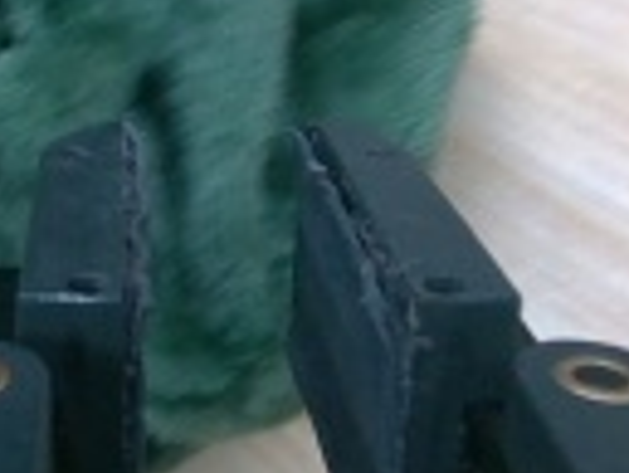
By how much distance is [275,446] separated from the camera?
165 mm

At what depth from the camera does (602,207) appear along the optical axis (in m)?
0.18

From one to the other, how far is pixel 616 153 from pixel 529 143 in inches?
0.54

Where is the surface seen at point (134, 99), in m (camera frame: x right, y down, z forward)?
(-0.025, -0.019, 0.142)

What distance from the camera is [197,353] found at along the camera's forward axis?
13.7 cm

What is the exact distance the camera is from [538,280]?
176 millimetres

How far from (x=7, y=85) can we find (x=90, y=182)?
0.178 ft

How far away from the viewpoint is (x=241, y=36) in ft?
0.46

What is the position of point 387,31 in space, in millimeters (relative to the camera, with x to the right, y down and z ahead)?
(10, -31, 162)

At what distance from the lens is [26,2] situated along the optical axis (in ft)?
0.46

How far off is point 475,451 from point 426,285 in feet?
0.04

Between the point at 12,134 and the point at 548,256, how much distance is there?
0.287 ft

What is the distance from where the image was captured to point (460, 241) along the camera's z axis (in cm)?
8.5

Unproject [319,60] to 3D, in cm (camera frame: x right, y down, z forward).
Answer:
(0.0, -2.7, 16.3)

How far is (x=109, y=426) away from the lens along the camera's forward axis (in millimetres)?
78

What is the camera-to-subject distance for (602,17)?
0.652ft

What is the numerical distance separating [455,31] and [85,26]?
0.192 ft
